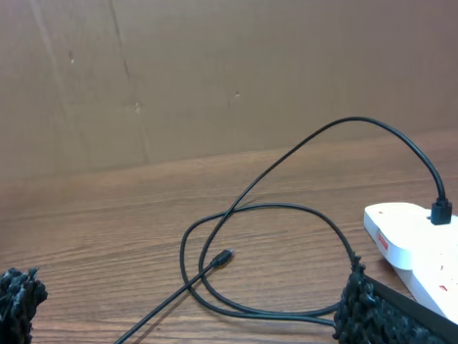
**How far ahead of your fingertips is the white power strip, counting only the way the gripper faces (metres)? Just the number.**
0.125

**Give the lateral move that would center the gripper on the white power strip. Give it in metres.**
0.214 right

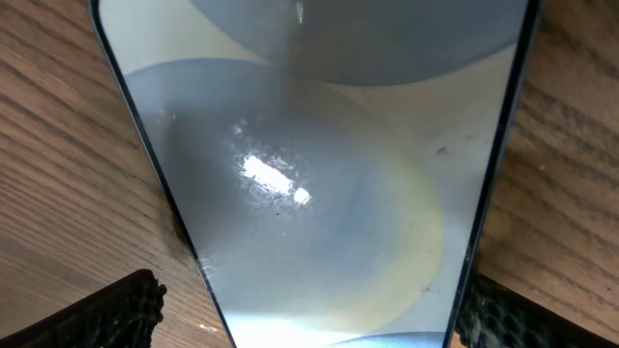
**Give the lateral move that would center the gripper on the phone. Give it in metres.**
0.003 right

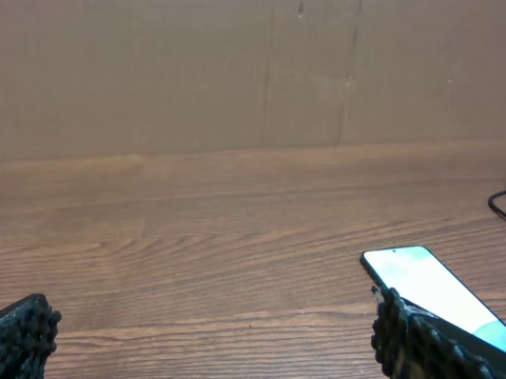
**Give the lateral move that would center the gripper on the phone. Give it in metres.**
0.189 right

